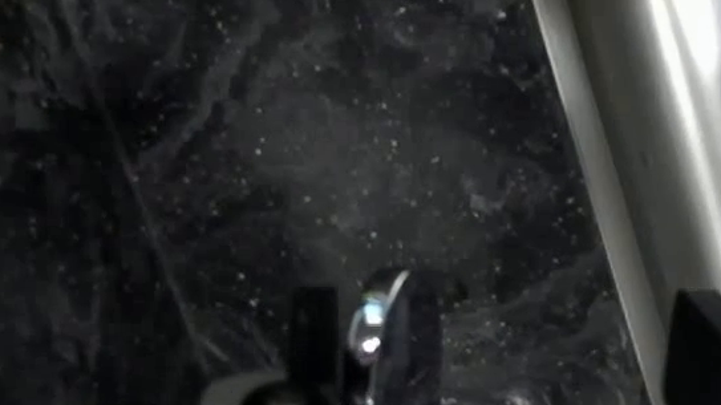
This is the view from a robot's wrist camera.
Query: Work out how far the spot at (699, 175) is from the lever near (373, 333). In centimetres, please. Answer in a sentence.
Result: The Euclidean distance from the spot at (699, 175) to the lever near (373, 333) measures 22.5 cm.
Query: Looking at this photo, what's the depth of the lever near (373, 333)? In centimetres, please. Answer in a sentence.
Result: Along the camera's viewing axis, the lever near (373, 333) is 14.4 cm out.
Query: In the actual world, the spot at (587, 12) is how far from the spot at (598, 380)? In centimetres, please. Answer in a sentence.
Result: The direct distance between the spot at (587, 12) and the spot at (598, 380) works out to 13.0 cm.
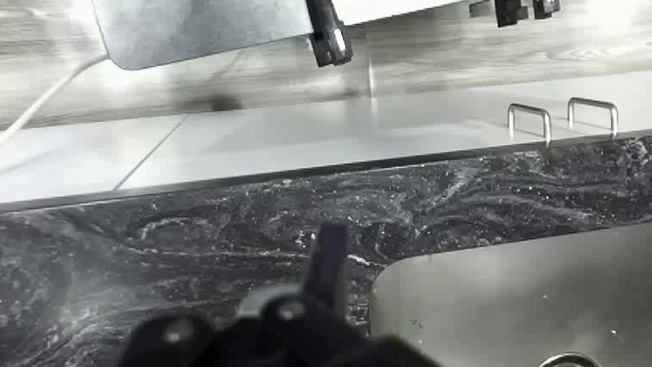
Query: Work out how far the sink near (487, 297) is from the spot at (92, 294). In centimetres, please. Answer in a sentence.
Result: The Euclidean distance from the sink near (487, 297) to the spot at (92, 294) measures 43.7 cm.
Query: Looking at this photo, what's the depth of the spot at (295, 189)? In centimetres, please. Answer in a sentence.
Result: Along the camera's viewing axis, the spot at (295, 189) is 54.0 cm out.
Query: In the actual world, the spot at (192, 125) is how far from the spot at (554, 45)? In centimetres, please. Answer in a sentence.
Result: The direct distance between the spot at (192, 125) and the spot at (554, 45) works out to 84.4 cm.
